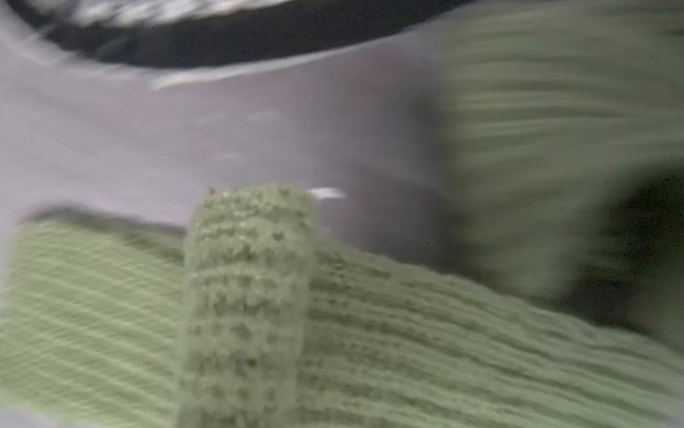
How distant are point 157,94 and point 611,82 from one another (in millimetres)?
154

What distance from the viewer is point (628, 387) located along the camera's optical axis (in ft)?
0.51

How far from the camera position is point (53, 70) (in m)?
0.17

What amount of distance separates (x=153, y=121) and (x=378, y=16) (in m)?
0.10

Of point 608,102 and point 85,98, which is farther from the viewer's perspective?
point 85,98

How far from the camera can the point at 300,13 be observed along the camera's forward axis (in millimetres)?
153

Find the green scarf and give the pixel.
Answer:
(435, 389)

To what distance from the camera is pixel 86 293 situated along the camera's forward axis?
17.9 cm

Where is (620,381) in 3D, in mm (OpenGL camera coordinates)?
(78, -47, -154)

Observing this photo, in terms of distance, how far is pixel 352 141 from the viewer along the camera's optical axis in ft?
0.62

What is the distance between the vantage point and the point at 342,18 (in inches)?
6.15

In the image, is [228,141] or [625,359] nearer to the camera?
[625,359]

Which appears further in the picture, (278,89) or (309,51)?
(278,89)

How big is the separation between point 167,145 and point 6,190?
80 mm

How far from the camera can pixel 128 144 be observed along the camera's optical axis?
17.9 cm

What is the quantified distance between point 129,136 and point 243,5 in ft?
0.24

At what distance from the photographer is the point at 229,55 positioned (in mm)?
150

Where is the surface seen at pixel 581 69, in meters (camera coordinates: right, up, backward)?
(0.064, 0.038, -0.152)
